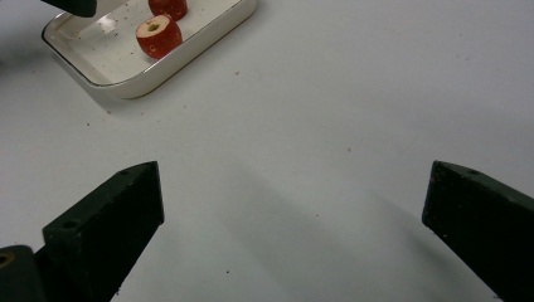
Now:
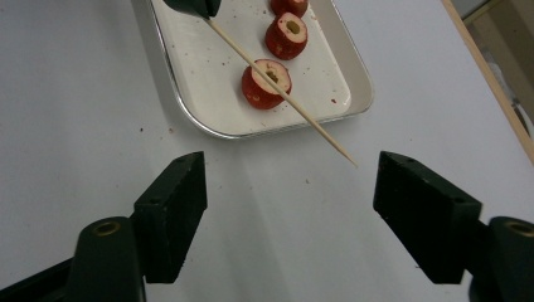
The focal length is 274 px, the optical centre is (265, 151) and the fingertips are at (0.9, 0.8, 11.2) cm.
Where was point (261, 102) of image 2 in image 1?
[159, 50]
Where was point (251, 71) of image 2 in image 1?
[136, 35]
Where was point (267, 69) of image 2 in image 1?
[149, 25]
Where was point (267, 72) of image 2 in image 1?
[150, 27]
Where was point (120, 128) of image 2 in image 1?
[73, 132]
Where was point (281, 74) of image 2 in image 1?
[160, 20]
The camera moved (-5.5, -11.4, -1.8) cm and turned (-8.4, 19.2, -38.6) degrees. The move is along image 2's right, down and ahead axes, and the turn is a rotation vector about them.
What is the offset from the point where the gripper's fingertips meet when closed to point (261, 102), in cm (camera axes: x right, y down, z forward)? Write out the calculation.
Match in image 1: (159, 50)
Lens distortion: small
Corrected for the turn = (159, 50) rotated by (8.4, -19.2, 38.6) degrees = (159, -109)
Parallax in y = -109 - 102 = -211 px
Pixels from centre = -109 - 151 = -260 px
Depth = (focal length * move down - pixels from centre * move ahead) / parallax = (274 * (-11.4) - (-260) * (-1.8)) / (-211) = (-3123.6 - 468) / (-211) = -3591.6 / (-211) = 17.0 cm
Right of the camera = (x - centre x) * depth / focal length = (261 - 265) * 17.0 / 274 = -0.2 cm
Down from the camera = (y - centre y) * depth / focal length = (102 - 151) * 17.0 / 274 = -3.0 cm
Offset = (right, down, depth) - fingertips = (-0.2, -3.0, 17.0) - (0.9, 0.8, 11.2) = (-1.1, -3.8, 5.8) cm
If I closed now, would that point be between the fingertips? no
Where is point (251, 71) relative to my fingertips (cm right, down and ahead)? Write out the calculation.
Match in image 1: (136, 35)
Lens distortion: small
Corrected for the turn = (136, 35) rotated by (8.4, -19.2, 38.6) degrees = (145, -153)
Parallax in y = -153 - 71 = -224 px
Pixels from centre = -153 - 151 = -304 px
Depth = (focal length * move down - pixels from centre * move ahead) / parallax = (274 * (-11.4) - (-304) * (-1.8)) / (-224) = (-3123.6 - 547.2) / (-224) = -3670.8 / (-224) = 16.4 cm
Right of the camera = (x - centre x) * depth / focal length = (251 - 265) * 16.4 / 274 = -0.8 cm
Down from the camera = (y - centre y) * depth / focal length = (71 - 151) * 16.4 / 274 = -4.8 cm
Offset = (right, down, depth) - fingertips = (-0.8, -4.8, 16.4) - (0.9, 0.8, 11.2) = (-1.7, -5.6, 5.2) cm
If I closed now, would that point be between the fingertips? no
